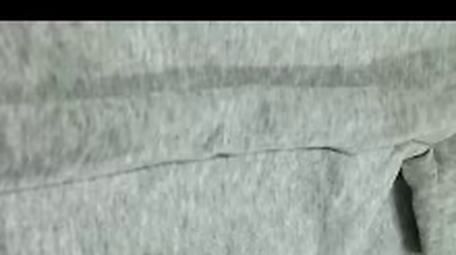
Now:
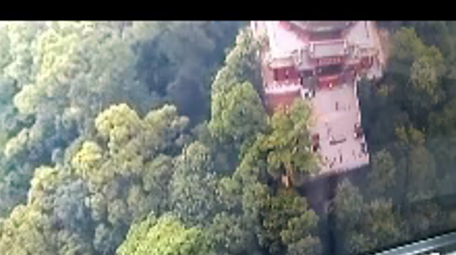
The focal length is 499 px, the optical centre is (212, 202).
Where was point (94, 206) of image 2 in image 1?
out of view
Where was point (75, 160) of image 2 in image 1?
out of view
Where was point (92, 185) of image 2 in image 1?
out of view
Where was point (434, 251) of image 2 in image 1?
out of view
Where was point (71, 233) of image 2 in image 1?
out of view
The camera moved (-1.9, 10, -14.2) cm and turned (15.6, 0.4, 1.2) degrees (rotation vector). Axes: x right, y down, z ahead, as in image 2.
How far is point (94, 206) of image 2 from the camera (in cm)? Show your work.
In image 1: out of view, so can't triangulate
Depth by eye: about 30.8 cm
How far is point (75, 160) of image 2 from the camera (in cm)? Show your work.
In image 1: out of view, so can't triangulate
Depth by eye: about 29.5 cm
